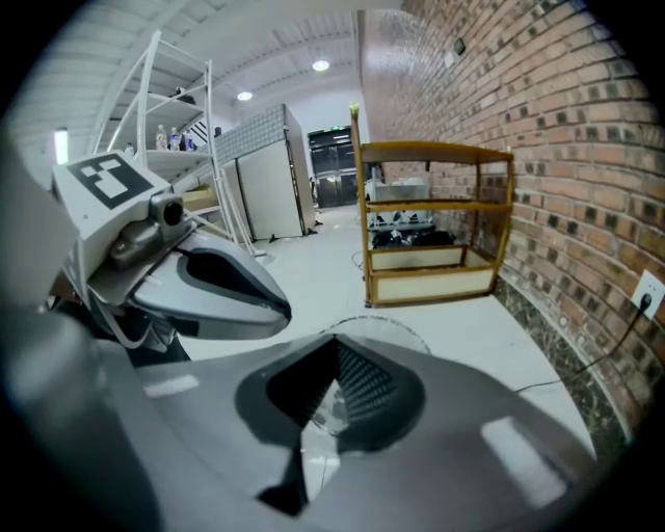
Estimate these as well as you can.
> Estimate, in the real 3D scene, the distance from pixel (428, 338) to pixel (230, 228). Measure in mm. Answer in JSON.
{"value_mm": 1430}
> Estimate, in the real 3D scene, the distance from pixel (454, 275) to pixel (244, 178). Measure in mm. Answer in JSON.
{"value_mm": 2546}
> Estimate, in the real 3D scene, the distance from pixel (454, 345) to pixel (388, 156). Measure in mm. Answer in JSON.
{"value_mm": 775}
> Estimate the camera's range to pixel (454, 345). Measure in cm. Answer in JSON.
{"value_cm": 44.6}
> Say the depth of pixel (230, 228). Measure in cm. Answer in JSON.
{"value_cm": 109.7}
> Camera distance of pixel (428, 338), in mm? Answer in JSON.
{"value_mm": 505}
